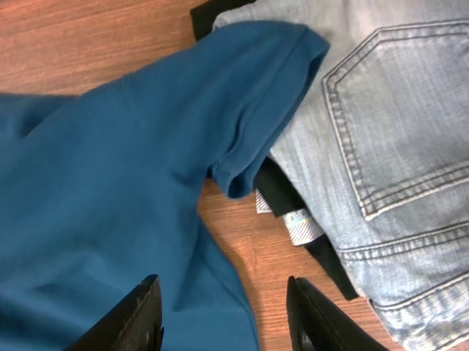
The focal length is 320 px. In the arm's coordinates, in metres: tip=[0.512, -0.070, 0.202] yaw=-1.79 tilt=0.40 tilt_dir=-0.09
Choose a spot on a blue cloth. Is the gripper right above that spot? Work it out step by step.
Blue cloth: at (63, 175)
Going straight down, the gripper lands at: (244, 205)
Offset right in the picture ≈ -0.162 m
Offset up in the picture ≈ 0.027 m
Picture right, in the arm's axes = (cos(yaw), sin(yaw)) = (cos(-1.79), sin(-1.79)) = (-0.217, -0.976)
Picture up, in the arm's axes = (-sin(yaw), cos(yaw)) = (0.976, -0.217)
Move = offset right × picture right + offset up × picture up = -0.162 × (-0.217, -0.976) + 0.027 × (0.976, -0.217) = (0.062, 0.152) m
New position = tip + move = (0.512, -0.070) + (0.062, 0.152) = (0.574, 0.082) m
Distance to move = √(0.062² + 0.152²) = 0.164 m
Lined up (within 0.02 m)? 0.164 ≥ 0.02, so no
